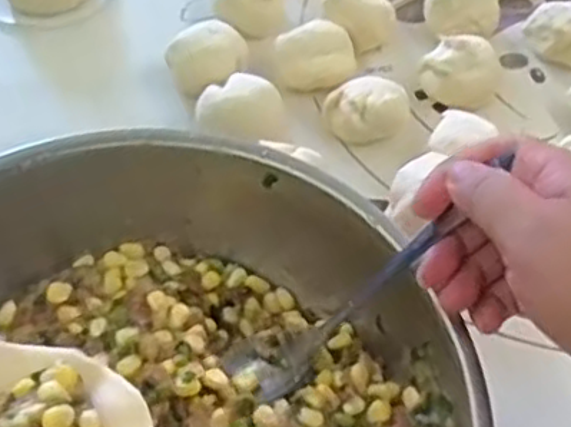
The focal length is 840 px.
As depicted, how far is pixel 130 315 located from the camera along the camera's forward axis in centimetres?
38.2

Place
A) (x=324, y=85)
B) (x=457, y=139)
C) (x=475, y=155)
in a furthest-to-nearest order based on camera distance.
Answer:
(x=324, y=85) > (x=457, y=139) > (x=475, y=155)

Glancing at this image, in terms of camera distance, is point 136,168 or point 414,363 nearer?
point 414,363

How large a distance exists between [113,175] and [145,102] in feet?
0.153

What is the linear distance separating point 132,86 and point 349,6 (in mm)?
143

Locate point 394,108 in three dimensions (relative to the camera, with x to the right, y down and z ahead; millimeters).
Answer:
(61, -59, 475)

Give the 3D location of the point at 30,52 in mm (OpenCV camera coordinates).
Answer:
(-159, -101, 524)

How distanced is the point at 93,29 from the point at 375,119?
0.649 feet

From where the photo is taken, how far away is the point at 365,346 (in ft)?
1.258

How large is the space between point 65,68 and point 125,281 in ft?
0.580

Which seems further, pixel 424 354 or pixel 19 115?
pixel 19 115

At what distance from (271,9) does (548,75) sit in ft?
0.588

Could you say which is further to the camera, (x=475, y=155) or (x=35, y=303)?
(x=35, y=303)

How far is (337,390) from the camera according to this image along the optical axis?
35.8cm

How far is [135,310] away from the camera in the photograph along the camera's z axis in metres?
0.383

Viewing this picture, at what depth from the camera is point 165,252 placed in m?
0.414

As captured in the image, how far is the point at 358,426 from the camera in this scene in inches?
13.86

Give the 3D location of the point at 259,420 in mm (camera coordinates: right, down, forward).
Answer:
(-10, 84, 343)

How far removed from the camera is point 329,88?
50.5 centimetres

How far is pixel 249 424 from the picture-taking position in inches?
13.47

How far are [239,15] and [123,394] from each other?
305 millimetres

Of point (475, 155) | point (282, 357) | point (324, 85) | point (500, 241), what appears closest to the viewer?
point (500, 241)

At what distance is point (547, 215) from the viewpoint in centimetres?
28.6
